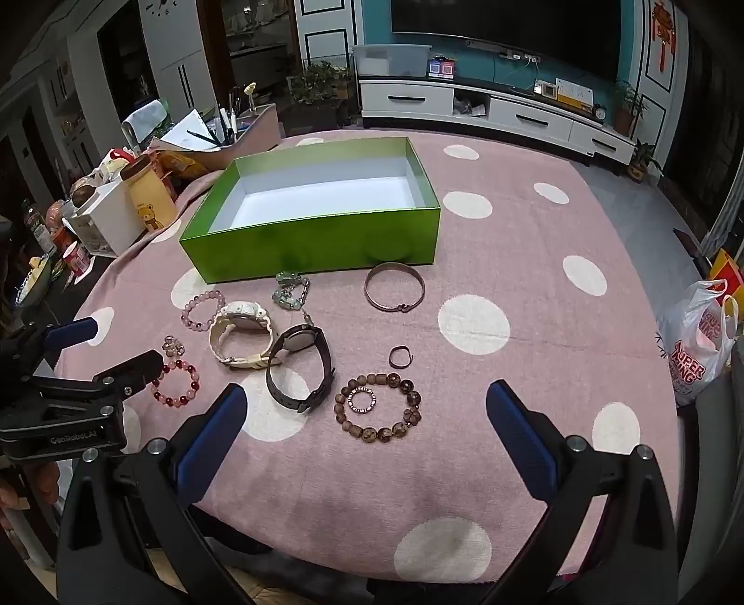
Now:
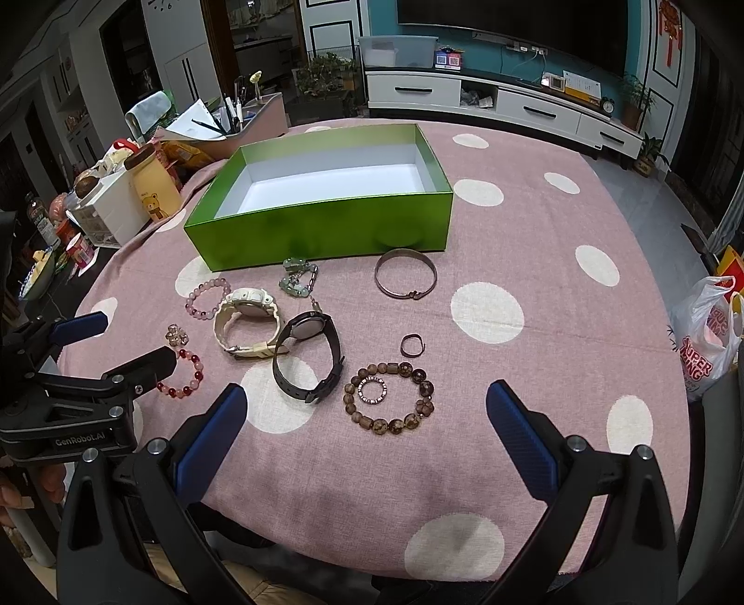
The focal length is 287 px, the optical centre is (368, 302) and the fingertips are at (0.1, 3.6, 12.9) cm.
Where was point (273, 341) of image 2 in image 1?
[266, 353]
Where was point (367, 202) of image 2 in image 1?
[356, 218]
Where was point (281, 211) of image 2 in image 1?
[273, 226]
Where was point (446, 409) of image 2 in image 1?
[433, 418]
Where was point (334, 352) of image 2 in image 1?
[325, 364]
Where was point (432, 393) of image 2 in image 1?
[419, 403]
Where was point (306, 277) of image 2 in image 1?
[298, 290]
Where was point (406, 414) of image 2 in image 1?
[394, 423]
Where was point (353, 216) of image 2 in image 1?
[343, 231]
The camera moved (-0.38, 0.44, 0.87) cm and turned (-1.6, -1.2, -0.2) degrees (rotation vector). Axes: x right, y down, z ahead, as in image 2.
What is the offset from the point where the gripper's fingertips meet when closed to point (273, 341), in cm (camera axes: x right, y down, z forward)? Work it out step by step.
Match in image 1: (266, 353)
Lens distortion: small
Without the rotation = (266, 353) rotated by (1.6, 1.2, 0.2) degrees = (273, 344)
Shift in y = 344 − 341 = 3 px, too small to triangulate
Depth by eye ≈ 22.7 cm
Right of the camera ≈ -7.9 cm
Down from the camera ≈ 3.2 cm
From the fingertips = (right, down, depth) − fingertips = (-7.9, 3.2, 22.7) − (0.1, 3.6, 12.9) = (-8.0, -0.4, 9.8) cm
Is that point where the fingertips would close? no
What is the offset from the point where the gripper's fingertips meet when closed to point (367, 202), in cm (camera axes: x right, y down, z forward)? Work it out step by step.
Match in image 1: (356, 218)
Lens distortion: small
Without the rotation = (356, 218) rotated by (1.6, 1.2, 0.2) degrees = (362, 209)
Shift in y = 209 − 202 = 7 px, too small to triangulate
Depth by eye ≈ 24.3 cm
Right of the camera ≈ -0.1 cm
Down from the camera ≈ -8.8 cm
From the fingertips = (right, down, depth) − fingertips = (-0.1, -8.8, 24.3) − (0.1, 3.6, 12.9) = (-0.2, -12.4, 11.4) cm
Is that point where the fingertips would close? no
